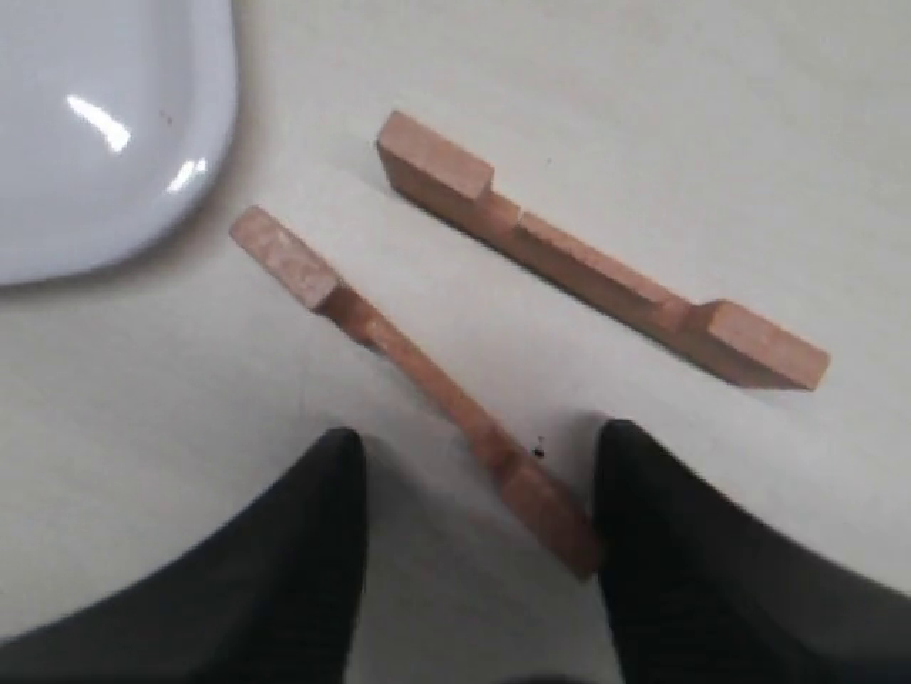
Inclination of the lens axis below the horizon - 88°
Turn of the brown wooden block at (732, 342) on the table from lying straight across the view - 30°
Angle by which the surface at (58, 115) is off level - 0°
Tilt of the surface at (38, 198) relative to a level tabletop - 22°
